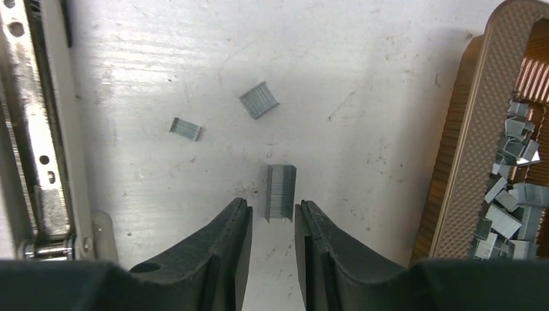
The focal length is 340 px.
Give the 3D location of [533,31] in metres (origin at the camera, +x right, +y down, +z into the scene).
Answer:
(0.116, -0.055, 0.148)

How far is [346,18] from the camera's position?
165mm

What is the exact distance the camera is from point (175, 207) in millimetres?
162

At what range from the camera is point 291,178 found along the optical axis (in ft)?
0.561

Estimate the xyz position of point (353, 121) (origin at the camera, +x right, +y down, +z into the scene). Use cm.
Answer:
(4.1, -1.8, 17.5)

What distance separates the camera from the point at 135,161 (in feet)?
0.506

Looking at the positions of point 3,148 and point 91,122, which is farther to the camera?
point 91,122

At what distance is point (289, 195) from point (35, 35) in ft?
0.404

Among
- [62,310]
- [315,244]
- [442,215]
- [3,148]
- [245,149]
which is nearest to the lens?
[62,310]

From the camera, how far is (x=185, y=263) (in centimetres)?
7.5

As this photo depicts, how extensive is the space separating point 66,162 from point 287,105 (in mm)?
97

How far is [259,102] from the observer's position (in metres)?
0.162

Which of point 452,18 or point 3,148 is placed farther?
point 452,18

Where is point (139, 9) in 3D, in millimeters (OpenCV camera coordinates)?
(-57, -62, 144)

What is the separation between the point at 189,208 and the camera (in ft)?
0.536

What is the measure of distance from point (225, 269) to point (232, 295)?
17mm

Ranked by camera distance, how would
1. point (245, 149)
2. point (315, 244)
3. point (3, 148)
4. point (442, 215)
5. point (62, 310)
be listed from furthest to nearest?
point (245, 149), point (442, 215), point (3, 148), point (315, 244), point (62, 310)

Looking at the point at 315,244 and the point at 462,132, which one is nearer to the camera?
the point at 315,244

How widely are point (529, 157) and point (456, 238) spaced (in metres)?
0.089

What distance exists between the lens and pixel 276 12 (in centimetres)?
15.7

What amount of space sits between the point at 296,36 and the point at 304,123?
4.2cm

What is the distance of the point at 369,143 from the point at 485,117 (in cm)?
5.7

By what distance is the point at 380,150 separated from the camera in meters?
0.182
